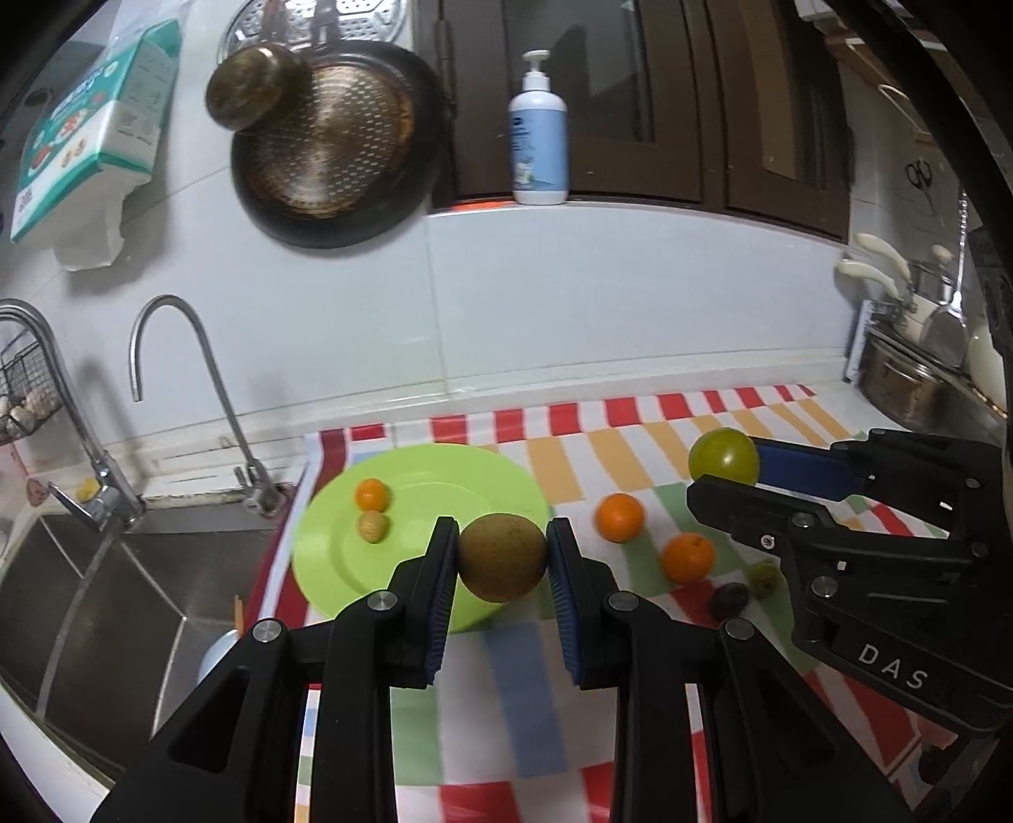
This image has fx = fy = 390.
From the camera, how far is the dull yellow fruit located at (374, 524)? Approximately 12.0 inches
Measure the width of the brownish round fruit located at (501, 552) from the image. Approximately 1.0 inches
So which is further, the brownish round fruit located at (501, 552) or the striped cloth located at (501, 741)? The striped cloth
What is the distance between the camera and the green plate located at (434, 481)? Approximately 14.6 inches
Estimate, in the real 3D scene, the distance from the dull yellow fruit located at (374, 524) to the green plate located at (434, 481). Approximately 3.3 inches
